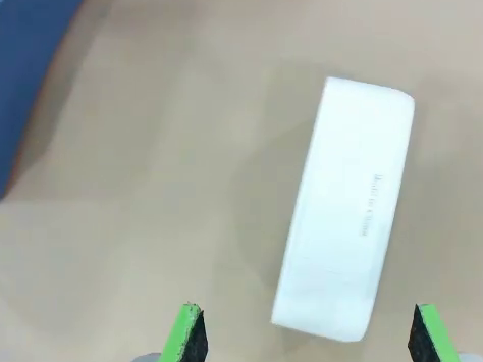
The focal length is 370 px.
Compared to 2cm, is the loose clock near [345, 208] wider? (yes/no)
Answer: yes
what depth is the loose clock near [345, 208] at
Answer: 17.6cm
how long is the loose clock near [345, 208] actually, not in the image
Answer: 13.2cm
